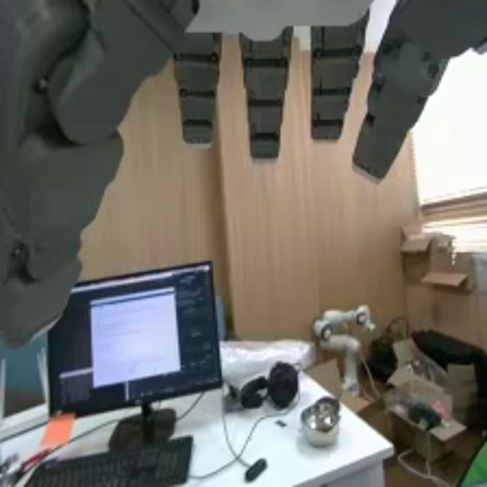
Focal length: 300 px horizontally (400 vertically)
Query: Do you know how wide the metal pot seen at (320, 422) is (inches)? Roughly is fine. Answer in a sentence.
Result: From the image, the width of the metal pot seen at (320, 422) is estimated at 4 in.
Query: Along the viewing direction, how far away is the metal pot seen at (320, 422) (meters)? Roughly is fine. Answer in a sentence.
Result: Along the camera's viewing axis, the metal pot seen at (320, 422) is 0.82 m out.
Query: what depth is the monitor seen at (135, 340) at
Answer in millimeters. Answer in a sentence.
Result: The monitor seen at (135, 340) sits 972 mm from the camera.
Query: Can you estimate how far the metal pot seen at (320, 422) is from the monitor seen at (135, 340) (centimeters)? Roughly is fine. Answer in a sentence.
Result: Between the monitor seen at (135, 340) and the metal pot seen at (320, 422), the distance is 60 cm.
